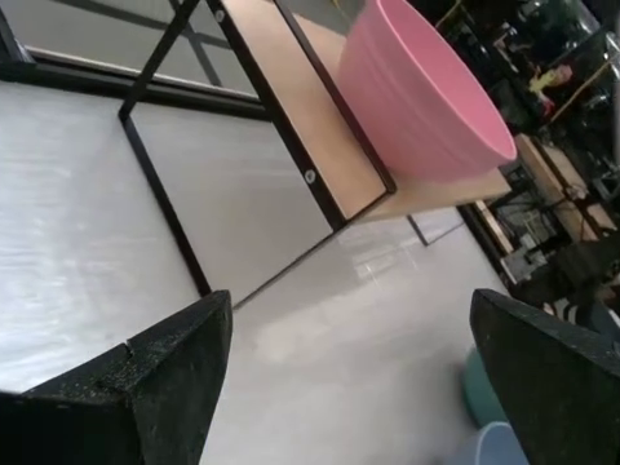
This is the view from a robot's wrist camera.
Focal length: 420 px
**Question:** Is the point at <162, 398> less than 50 mm out from the lens? Yes or no?
**Answer:** No

**Question:** What's the depth of the point at <544, 260> in this frame? Tell me briefly.
**Answer:** 863 mm.

**Question:** What's the depth to the point at <519, 30>? Tell me briefly.
**Answer:** It's about 3196 mm away.

**Question:** How far from the point at <397, 89> is the point at <523, 62>? Tell me briefly.
**Answer:** Somewhere around 3630 mm.

**Question:** Which has more distance from the camera: the point at <429, 87> or the point at <523, 62>? Tell me briefly.
**Answer:** The point at <523, 62>.

